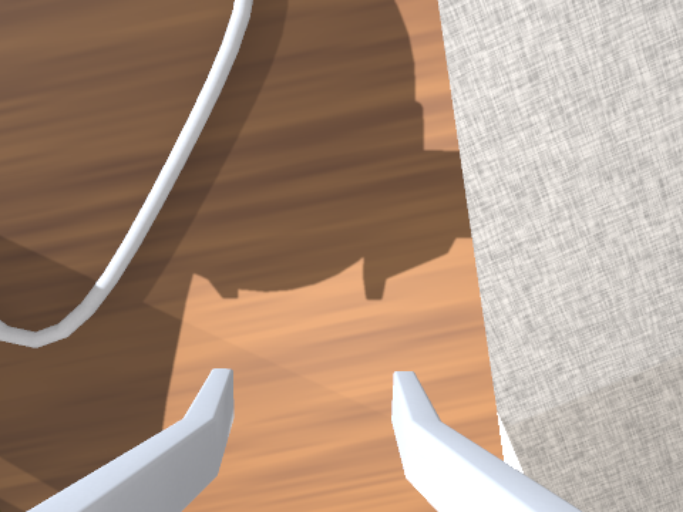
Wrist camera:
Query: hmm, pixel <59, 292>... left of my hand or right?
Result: left
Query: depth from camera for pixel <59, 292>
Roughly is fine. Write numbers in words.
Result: twenty-one centimetres
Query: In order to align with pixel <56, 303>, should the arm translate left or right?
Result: left
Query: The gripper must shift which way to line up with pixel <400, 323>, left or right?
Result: right
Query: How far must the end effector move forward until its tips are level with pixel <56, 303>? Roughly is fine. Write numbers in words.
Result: six centimetres
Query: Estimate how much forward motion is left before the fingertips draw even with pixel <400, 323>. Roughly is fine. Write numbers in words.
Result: six centimetres
